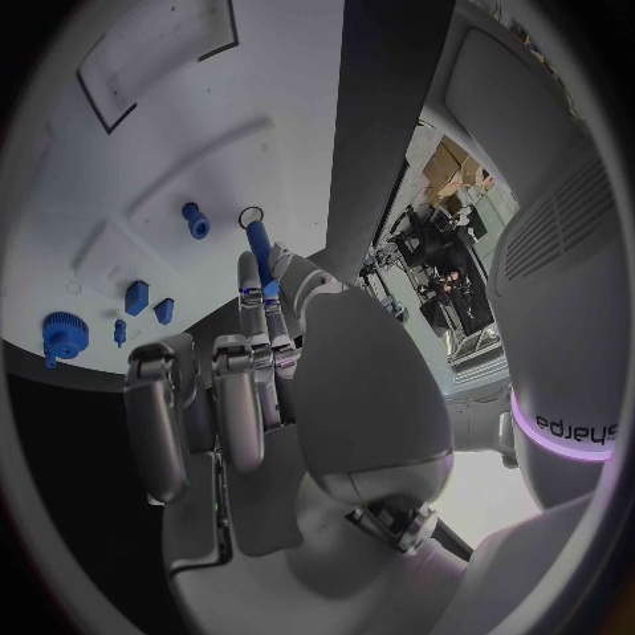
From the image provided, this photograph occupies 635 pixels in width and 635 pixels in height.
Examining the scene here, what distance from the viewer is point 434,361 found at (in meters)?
2.69

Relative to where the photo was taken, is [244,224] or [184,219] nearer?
[184,219]

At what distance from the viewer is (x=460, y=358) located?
2505 millimetres

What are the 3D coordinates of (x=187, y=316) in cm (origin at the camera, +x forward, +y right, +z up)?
(20.1, -17.3, 0.1)

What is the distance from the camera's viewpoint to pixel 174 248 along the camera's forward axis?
11.5cm

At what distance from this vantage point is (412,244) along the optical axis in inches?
92.06

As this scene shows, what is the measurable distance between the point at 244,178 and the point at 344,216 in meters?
0.14

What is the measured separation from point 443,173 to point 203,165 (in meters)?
2.04

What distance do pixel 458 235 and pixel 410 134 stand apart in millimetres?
2594

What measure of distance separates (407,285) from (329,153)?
303.3cm

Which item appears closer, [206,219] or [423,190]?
[206,219]

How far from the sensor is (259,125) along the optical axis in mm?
84

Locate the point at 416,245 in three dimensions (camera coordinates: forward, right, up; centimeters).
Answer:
(225.0, 142.4, 81.8)

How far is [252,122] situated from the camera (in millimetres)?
81

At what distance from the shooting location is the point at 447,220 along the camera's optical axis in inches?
76.67

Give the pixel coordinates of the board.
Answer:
(200, 119)

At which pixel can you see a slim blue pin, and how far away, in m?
(261, 256), 0.129 m

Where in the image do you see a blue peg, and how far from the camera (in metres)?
(196, 220), 0.089 metres

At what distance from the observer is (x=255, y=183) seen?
0.12m

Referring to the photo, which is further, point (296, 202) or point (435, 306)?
point (435, 306)
